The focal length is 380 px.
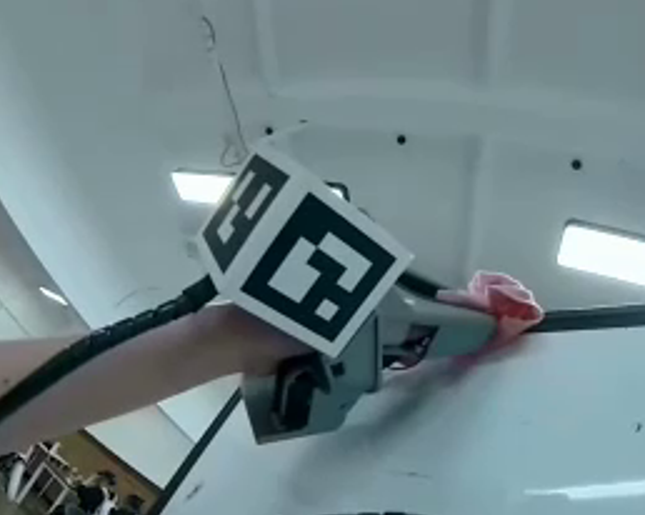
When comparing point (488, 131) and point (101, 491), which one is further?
point (101, 491)

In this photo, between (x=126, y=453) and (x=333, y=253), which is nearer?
(x=333, y=253)

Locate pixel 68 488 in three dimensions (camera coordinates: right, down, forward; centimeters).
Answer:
(-339.4, 277.3, 392.9)

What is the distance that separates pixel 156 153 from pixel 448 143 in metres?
2.56

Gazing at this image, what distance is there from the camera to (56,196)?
9.096 feet

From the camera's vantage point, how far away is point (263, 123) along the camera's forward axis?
2817 millimetres

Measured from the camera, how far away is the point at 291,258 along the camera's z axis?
0.17m

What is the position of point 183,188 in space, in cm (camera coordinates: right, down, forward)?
(-85.0, -43.2, 233.4)

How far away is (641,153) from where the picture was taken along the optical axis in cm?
160.5

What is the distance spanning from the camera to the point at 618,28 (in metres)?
1.42

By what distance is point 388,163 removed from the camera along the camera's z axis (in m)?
2.49

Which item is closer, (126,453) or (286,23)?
(286,23)

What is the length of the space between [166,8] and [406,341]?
10.843 feet

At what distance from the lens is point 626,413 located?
0.17 m

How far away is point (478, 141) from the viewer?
2093 millimetres

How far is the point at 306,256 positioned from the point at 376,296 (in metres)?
0.04

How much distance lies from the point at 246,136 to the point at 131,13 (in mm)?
1355

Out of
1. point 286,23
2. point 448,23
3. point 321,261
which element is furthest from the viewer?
point 286,23

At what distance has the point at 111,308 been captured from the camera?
3.29 m

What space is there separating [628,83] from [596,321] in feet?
6.74

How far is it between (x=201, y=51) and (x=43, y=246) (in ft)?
6.12

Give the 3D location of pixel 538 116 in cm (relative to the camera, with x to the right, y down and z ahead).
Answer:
(113.4, -80.9, 183.6)

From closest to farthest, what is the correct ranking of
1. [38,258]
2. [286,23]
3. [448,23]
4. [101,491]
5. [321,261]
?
[321,261] < [448,23] < [286,23] < [38,258] < [101,491]
